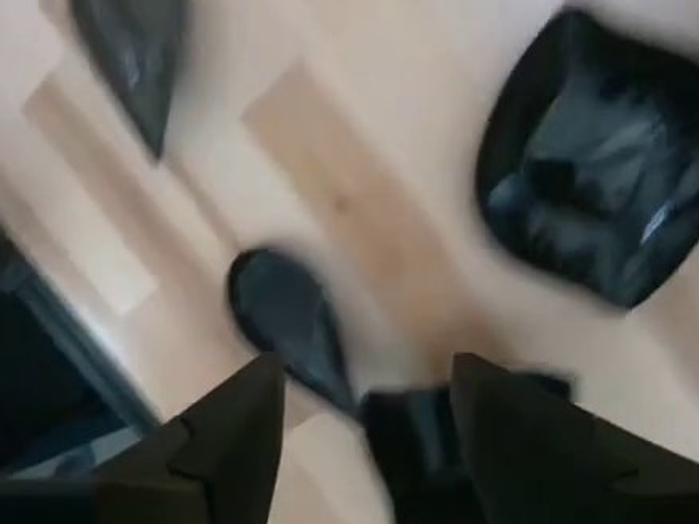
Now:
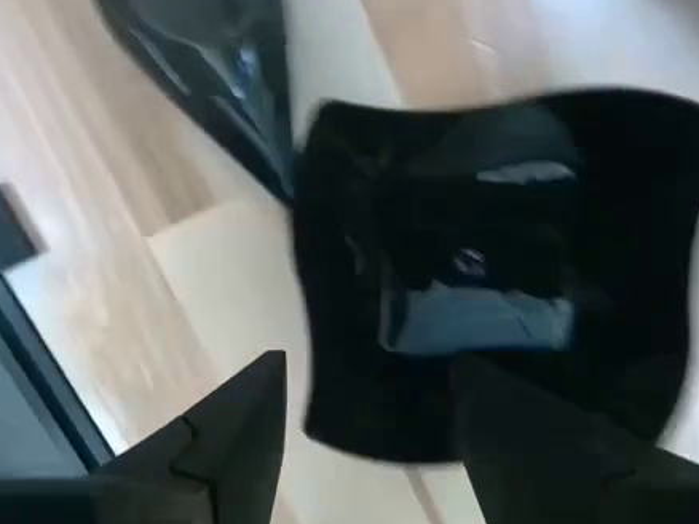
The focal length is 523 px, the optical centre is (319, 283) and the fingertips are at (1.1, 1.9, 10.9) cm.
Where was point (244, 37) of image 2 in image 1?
[315, 322]
